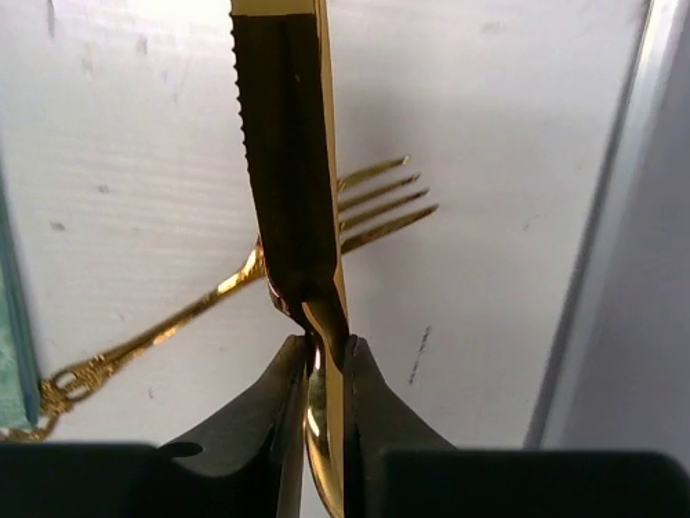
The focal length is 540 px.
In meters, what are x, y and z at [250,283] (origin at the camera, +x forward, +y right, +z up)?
(0.202, -0.035, -0.009)

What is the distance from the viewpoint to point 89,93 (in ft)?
0.58

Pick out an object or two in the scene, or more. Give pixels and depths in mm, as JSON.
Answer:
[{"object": "ornate gold metal fork", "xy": [173, 318], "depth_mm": 206}, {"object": "glossy gold serrated knife", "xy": [280, 116], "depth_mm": 106}, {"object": "gold serrated metal knife", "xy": [286, 156], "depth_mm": 110}]

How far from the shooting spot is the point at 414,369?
0.22 meters

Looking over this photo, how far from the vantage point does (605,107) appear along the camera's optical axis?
0.19 metres

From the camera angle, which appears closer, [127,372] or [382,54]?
[382,54]

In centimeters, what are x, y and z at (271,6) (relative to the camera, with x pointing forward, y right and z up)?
(9.7, -1.3, 4.4)

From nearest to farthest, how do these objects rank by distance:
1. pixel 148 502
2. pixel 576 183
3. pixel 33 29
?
pixel 148 502, pixel 33 29, pixel 576 183

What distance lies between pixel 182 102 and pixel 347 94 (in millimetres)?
54

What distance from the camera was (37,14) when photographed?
17.0 centimetres

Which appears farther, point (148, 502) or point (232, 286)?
point (232, 286)

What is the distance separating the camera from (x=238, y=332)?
0.686 ft

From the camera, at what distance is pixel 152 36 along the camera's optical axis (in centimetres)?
17.4

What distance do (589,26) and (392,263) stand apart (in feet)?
0.34

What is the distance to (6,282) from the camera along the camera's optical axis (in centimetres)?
19.3

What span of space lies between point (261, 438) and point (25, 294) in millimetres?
161

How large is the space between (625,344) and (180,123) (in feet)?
0.63

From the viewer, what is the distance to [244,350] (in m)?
0.21
